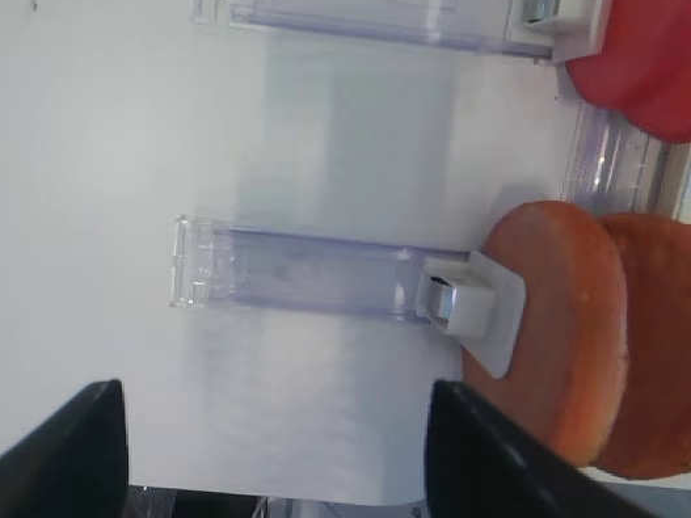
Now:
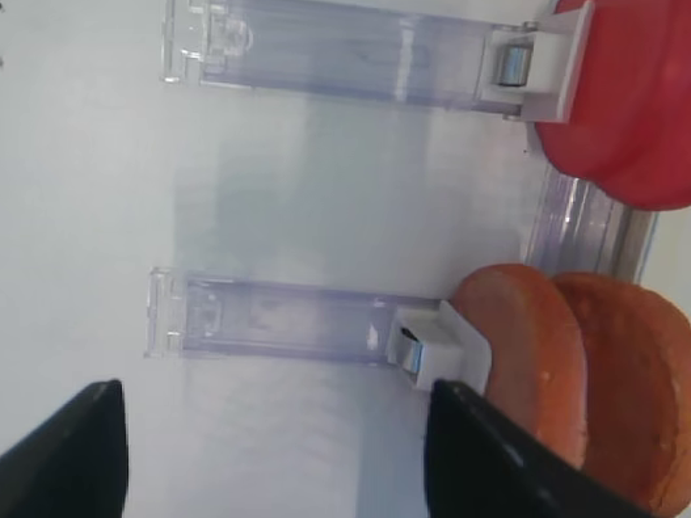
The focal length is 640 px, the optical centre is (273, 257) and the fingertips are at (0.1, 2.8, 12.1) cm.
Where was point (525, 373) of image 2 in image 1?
[562, 299]
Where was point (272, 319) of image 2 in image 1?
[298, 271]
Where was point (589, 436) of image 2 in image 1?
[630, 362]
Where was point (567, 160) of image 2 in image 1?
[598, 93]
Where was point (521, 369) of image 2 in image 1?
[558, 296]
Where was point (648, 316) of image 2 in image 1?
[687, 247]
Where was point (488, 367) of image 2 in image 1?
[522, 303]
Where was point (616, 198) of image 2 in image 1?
[650, 133]
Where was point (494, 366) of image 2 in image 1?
[529, 300]
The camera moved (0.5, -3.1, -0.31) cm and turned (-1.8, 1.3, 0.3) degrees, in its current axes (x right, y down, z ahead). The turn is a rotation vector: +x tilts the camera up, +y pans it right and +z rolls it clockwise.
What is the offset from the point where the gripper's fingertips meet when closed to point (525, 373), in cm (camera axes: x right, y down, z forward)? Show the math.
In image 1: (562, 299)
Lens distortion: small
With the camera's turn undone = (562, 299) rotated by (1.8, -1.3, -0.3) degrees = (544, 277)
Parallax in y = 277 - 373 = -96 px
Pixels from centre = 277 - 257 = 20 px
Depth = (focal length * move down - pixels from centre * move ahead) / parallax = (640 * (-3.1) - 20 * (-0.31)) / (-96) = (-1984 - (-6.2)) / (-96) = -1977.8 / (-96) = 20.6 cm
Right of the camera = (x - centre x) * depth / focal length = (525 - 273) * 20.6 / 640 = 8.1 cm
Down from the camera = (y - centre y) * depth / focal length = (373 - 257) * 20.6 / 640 = 3.7 cm
Offset = (right, down, depth) - fingertips = (8.1, 3.7, 20.6) - (0.1, 2.8, 12.1) = (8.0, 0.9, 8.5) cm
Would closing now pinch that exact spot? no
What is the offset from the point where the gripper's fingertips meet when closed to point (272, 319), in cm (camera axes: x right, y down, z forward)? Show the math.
In image 1: (298, 271)
Lens distortion: small
With the camera's turn undone = (298, 271) rotated by (1.8, -1.3, -0.3) degrees = (283, 251)
Parallax in y = 251 - 319 = -68 px
Pixels from centre = 251 - 257 = -6 px
Depth = (focal length * move down - pixels from centre * move ahead) / parallax = (640 * (-3.1) - (-6) * (-0.31)) / (-68) = (-1984 - 1.86) / (-68) = -1985.86 / (-68) = 29.2 cm
Right of the camera = (x - centre x) * depth / focal length = (272 - 273) * 29.2 / 640 = 0.0 cm
Down from the camera = (y - centre y) * depth / focal length = (319 - 257) * 29.2 / 640 = 2.8 cm
Offset = (right, down, depth) - fingertips = (0.0, 2.8, 29.2) - (0.1, 2.8, 12.1) = (-0.1, 0.0, 17.1) cm
Would closing now pinch that exact spot? no
